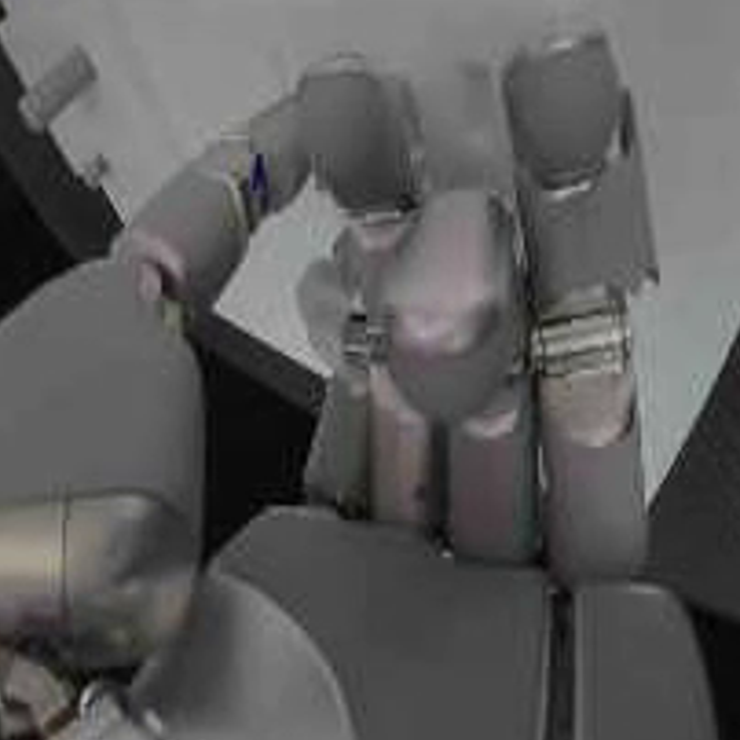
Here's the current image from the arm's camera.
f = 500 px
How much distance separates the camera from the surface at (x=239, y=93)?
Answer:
156 mm
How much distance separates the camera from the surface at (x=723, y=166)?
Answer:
95 mm
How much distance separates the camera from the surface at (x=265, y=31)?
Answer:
127 mm
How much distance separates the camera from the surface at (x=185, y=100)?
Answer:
179 mm
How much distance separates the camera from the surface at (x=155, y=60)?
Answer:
170 mm
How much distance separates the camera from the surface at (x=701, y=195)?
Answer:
103 mm
